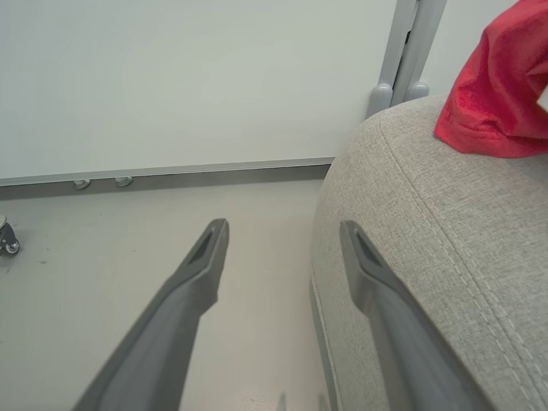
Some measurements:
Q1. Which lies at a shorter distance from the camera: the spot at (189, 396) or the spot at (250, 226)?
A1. spot at (189, 396)

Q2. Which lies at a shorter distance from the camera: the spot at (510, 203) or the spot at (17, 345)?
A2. spot at (510, 203)

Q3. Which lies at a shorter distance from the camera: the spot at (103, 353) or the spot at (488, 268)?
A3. spot at (488, 268)

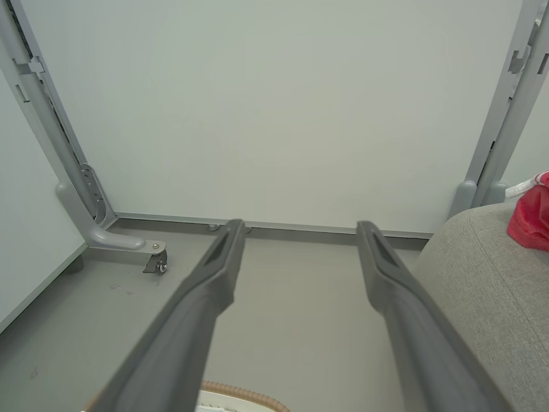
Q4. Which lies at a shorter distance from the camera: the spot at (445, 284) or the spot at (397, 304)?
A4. spot at (397, 304)

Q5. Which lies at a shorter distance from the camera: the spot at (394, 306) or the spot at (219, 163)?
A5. spot at (394, 306)

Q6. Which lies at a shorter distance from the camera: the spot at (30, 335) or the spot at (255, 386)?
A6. spot at (255, 386)

